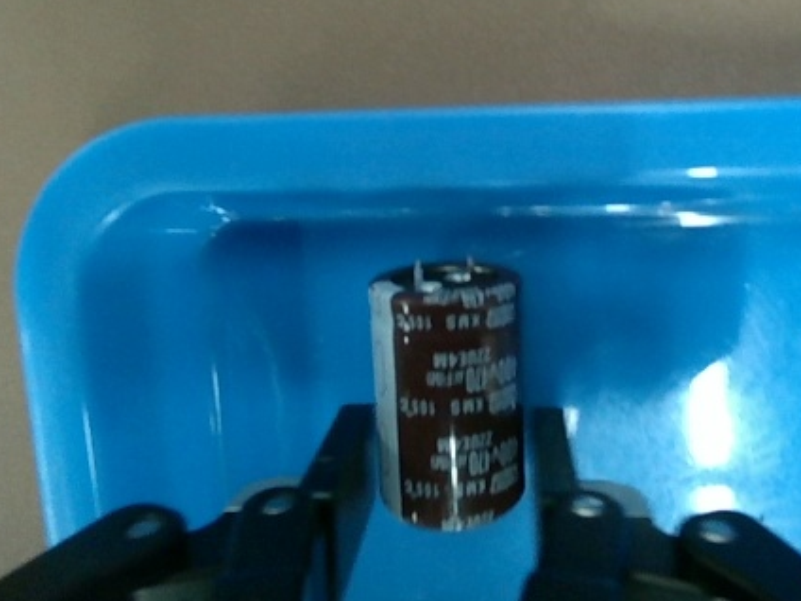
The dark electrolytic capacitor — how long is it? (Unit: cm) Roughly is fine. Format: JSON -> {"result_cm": 5}
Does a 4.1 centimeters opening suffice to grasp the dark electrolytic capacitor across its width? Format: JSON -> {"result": true}
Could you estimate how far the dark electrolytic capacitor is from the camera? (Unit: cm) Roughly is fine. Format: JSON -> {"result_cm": 13}
